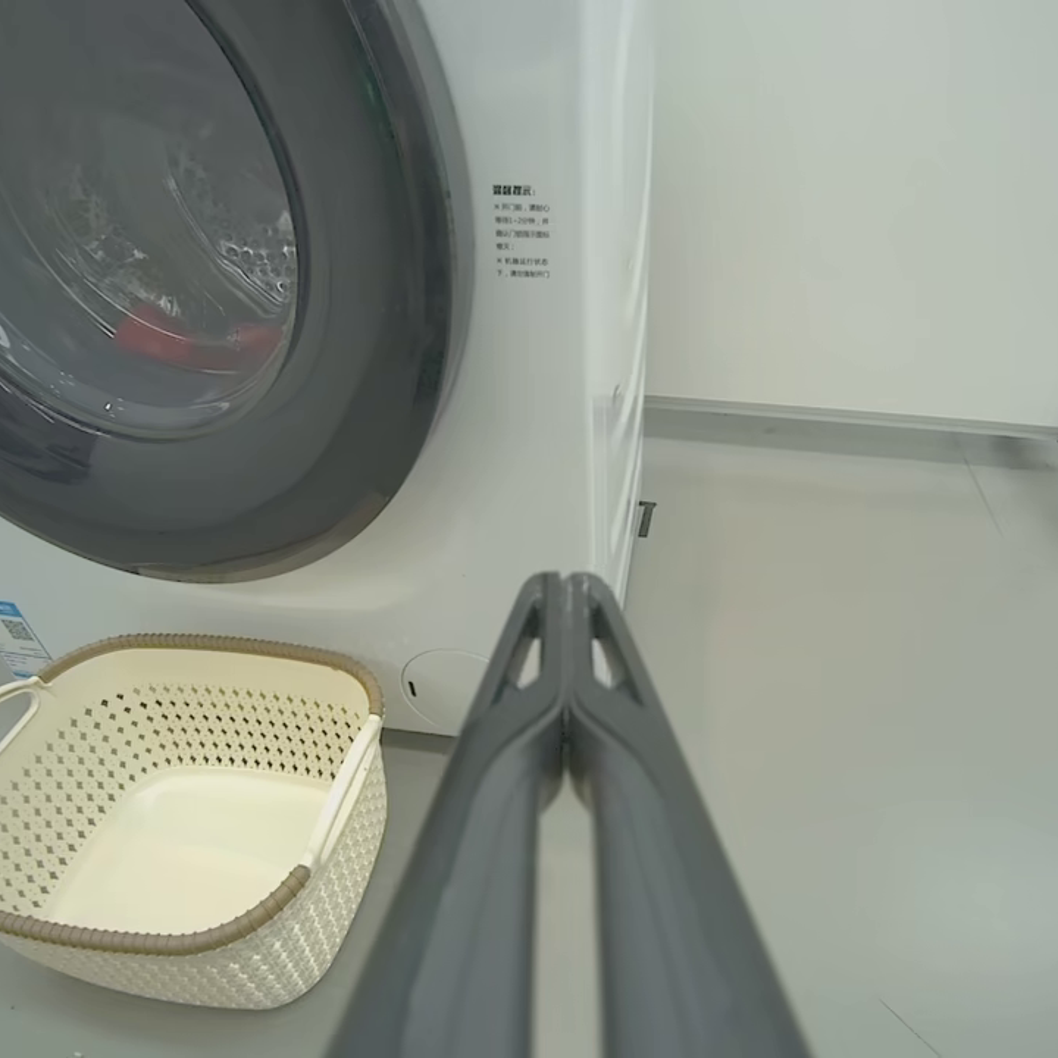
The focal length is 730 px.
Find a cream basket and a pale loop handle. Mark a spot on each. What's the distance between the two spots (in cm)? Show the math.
Cream basket: pixel (155, 839), depth ≈ 56.5 cm
Pale loop handle: pixel (356, 766), depth ≈ 43.7 cm
Difference in the image plane ≈ 21.6 cm
Depth difference = 56.5 - 43.7 = 12.8 cm
Distance = sqrt(difference in the image plane^2 + depth difference^2) = sqrt(21.6^2 + 12.8^2) = 25.1 cm
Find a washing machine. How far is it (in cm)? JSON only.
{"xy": [200, 252], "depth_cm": 45.7}
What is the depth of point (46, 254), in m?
0.480
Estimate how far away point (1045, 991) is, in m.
0.455
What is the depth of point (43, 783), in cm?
52.5
